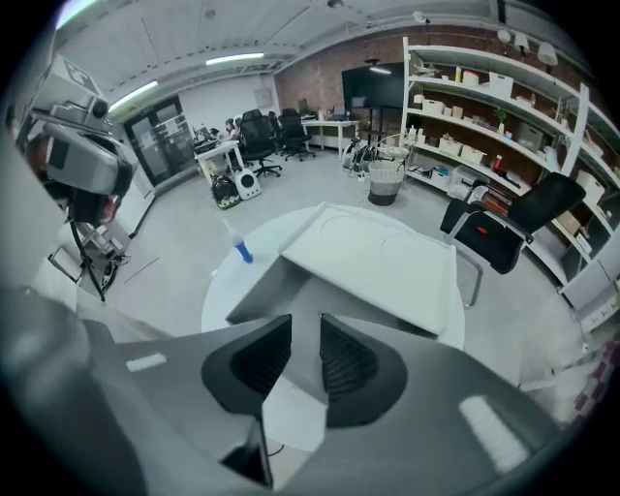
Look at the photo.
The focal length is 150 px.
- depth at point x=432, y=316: 14 cm
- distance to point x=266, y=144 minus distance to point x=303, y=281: 202 cm
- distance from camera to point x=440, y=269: 18 cm
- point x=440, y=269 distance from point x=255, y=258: 36 cm
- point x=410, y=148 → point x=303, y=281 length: 246 cm
